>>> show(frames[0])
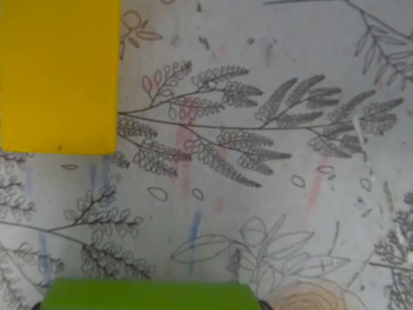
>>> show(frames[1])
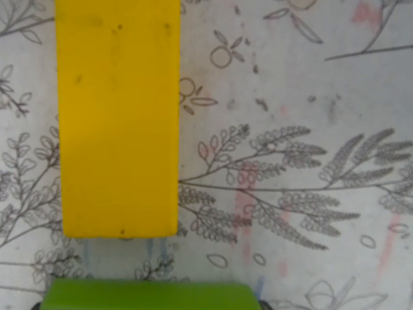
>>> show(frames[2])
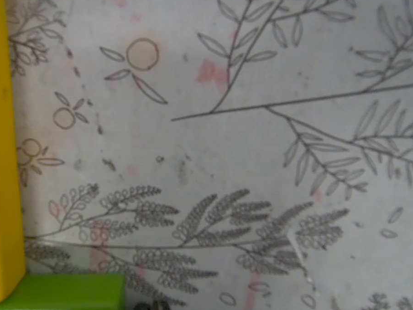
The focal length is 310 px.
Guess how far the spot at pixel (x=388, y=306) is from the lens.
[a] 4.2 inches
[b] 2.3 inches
[a]
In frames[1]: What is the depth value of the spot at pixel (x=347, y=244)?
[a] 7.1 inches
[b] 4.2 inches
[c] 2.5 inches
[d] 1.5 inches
[b]
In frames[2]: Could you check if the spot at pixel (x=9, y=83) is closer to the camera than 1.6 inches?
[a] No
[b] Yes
[a]
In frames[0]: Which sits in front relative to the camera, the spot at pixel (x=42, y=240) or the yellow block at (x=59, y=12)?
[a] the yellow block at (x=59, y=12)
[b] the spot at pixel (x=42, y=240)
[a]
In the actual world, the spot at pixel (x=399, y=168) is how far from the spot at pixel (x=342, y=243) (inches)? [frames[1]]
1.1 inches
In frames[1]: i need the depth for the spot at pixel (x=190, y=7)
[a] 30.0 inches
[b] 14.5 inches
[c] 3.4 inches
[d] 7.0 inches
[c]
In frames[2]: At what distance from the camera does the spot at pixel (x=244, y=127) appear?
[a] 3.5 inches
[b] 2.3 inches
[a]
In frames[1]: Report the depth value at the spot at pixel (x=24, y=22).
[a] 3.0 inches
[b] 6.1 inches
[a]
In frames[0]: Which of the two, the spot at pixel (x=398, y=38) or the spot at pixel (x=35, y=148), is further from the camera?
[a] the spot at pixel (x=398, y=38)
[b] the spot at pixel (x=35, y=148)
[a]
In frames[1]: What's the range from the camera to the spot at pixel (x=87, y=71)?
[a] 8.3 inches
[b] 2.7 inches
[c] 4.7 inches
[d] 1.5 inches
[b]
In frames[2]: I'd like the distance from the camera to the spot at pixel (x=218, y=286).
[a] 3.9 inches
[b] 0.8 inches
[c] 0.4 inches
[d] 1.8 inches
[a]
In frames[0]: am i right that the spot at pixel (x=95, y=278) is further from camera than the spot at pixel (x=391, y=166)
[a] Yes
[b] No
[b]
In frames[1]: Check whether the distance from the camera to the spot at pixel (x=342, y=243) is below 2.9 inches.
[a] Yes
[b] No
[b]
